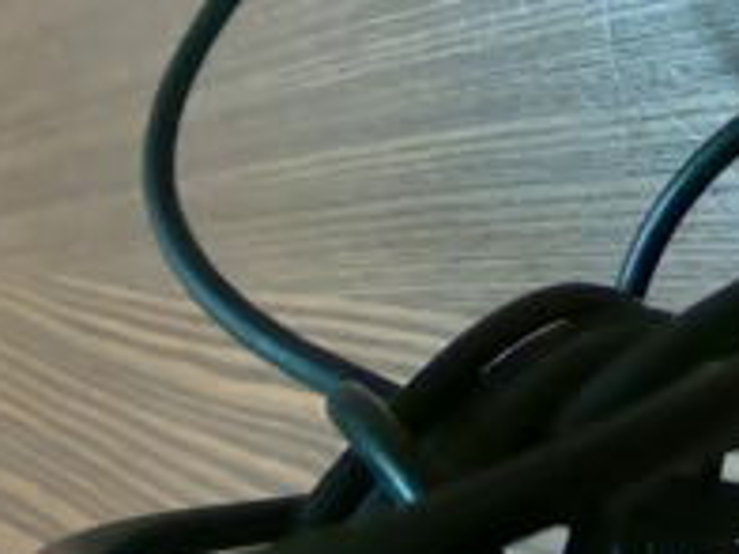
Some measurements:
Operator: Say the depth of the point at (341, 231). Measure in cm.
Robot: 27.7 cm.
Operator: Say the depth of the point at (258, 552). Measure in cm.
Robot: 8.2 cm.
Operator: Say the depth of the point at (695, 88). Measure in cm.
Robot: 19.1 cm.
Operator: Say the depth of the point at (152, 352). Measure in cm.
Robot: 36.2 cm.
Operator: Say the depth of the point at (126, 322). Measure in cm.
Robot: 37.4 cm.
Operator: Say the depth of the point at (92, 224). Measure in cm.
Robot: 38.7 cm.
